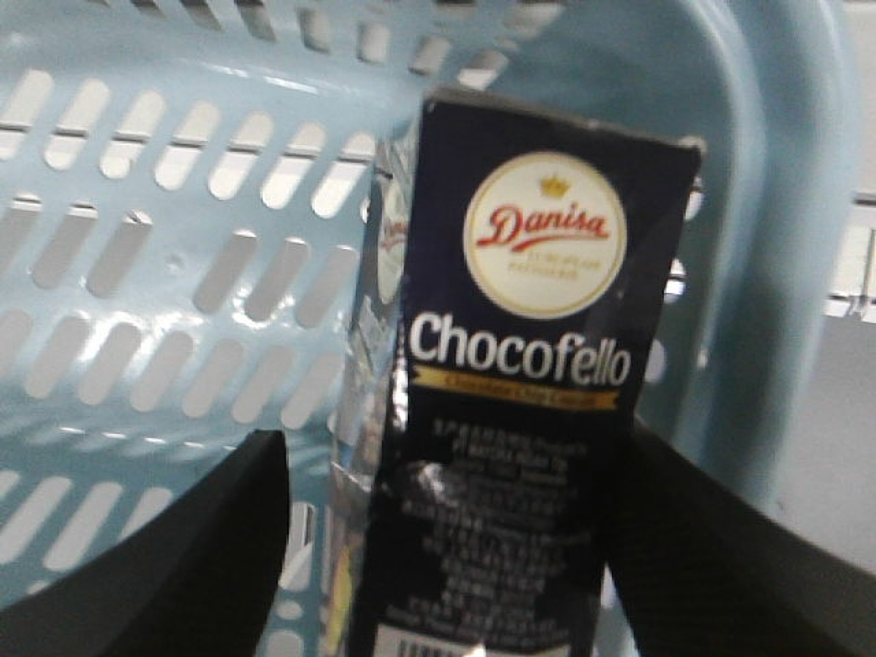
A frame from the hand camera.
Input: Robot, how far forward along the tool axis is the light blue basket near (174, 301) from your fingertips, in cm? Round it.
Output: 13
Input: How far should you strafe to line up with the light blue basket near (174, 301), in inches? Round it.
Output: left by 4
